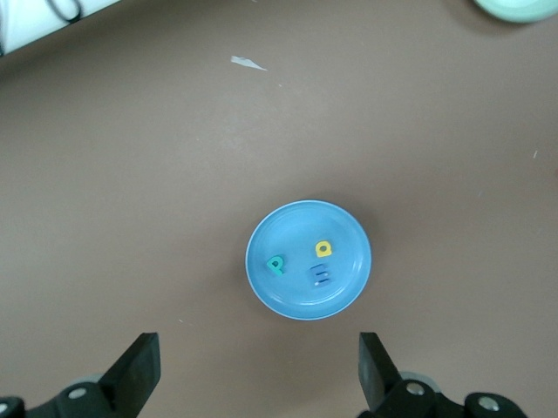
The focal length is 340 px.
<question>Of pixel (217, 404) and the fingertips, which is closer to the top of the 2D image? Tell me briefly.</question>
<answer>The fingertips are closer to the top edge than pixel (217, 404).</answer>
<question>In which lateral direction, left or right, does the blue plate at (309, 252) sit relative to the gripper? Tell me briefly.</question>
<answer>Right!</answer>
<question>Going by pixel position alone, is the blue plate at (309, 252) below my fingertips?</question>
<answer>No.</answer>
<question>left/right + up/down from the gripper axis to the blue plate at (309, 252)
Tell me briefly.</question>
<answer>Move 5 cm right and 4 cm down.</answer>
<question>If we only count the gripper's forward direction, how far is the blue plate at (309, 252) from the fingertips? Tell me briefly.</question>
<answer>38 cm.</answer>
